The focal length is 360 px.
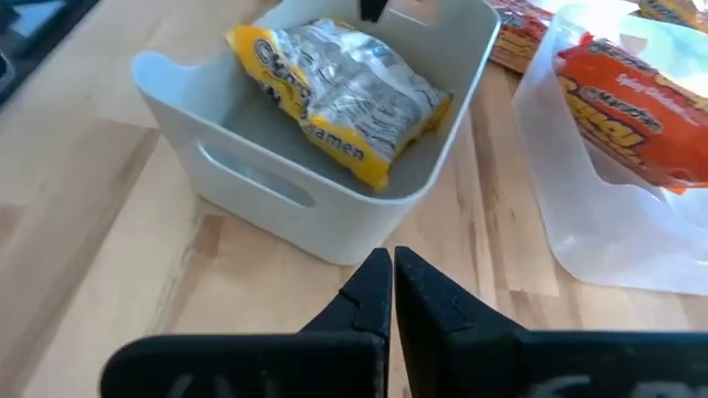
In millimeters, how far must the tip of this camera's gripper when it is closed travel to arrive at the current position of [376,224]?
43

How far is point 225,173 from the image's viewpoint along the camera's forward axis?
0.549ft

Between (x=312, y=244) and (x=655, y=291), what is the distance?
22.8 cm

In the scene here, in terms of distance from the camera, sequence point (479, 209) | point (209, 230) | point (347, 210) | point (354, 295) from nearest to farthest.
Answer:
point (354, 295)
point (347, 210)
point (209, 230)
point (479, 209)

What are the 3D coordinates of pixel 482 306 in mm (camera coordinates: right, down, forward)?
(23, 20, 68)

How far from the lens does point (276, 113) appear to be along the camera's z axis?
25.2 centimetres

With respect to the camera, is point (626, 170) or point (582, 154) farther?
point (626, 170)

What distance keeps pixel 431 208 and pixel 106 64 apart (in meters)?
0.253

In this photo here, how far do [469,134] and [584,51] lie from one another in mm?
94

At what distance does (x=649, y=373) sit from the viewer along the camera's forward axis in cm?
3.6

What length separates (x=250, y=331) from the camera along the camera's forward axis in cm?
17.6

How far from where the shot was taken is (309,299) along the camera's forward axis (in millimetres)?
190

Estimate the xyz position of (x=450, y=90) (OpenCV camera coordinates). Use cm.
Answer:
(6.4, -7.8, 25.5)

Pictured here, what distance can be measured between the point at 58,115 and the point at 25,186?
0.180 ft

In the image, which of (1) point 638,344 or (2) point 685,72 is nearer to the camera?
(1) point 638,344

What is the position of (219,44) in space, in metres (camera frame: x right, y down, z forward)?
(-0.115, -0.126, 0.291)

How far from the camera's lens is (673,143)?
20.6 cm

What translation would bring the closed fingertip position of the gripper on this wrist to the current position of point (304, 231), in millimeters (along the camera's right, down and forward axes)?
(-38, -3, 67)

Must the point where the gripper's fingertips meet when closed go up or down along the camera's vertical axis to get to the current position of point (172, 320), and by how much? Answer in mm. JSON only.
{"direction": "down", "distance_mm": 40}

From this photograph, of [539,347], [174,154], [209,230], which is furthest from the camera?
[174,154]

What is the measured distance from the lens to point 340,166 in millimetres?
233

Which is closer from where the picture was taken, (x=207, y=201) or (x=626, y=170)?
(x=207, y=201)

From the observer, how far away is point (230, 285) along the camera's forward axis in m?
0.186

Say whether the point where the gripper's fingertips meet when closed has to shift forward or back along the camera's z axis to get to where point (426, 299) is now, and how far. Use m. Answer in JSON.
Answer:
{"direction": "back", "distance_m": 0.038}

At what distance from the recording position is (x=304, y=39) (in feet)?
0.740

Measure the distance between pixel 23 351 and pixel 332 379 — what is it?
0.191 m

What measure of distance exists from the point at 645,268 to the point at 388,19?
0.222 metres
